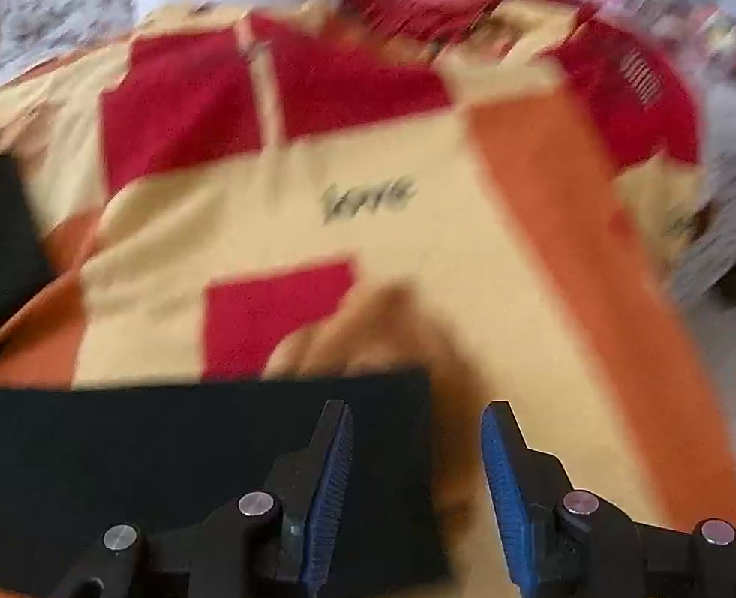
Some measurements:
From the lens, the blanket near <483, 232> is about 26 centimetres away.
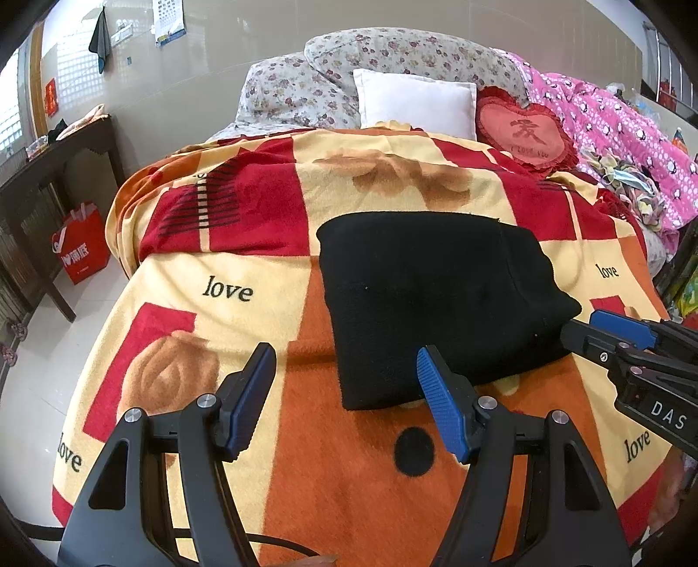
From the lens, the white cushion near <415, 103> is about 64 centimetres away.
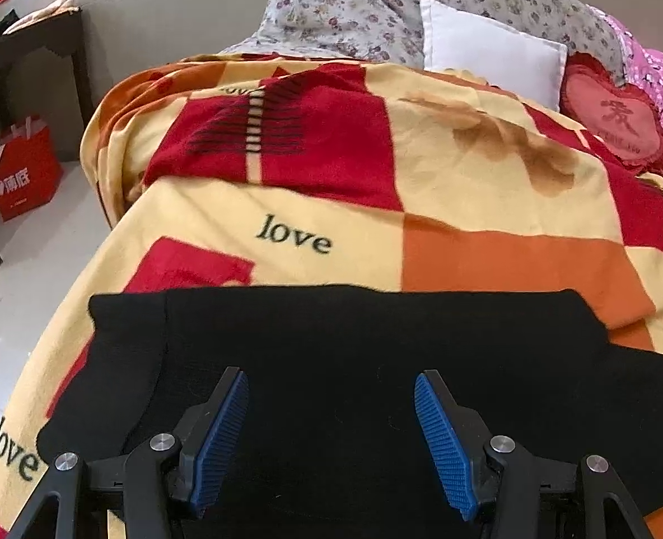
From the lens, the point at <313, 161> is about 30 centimetres away.
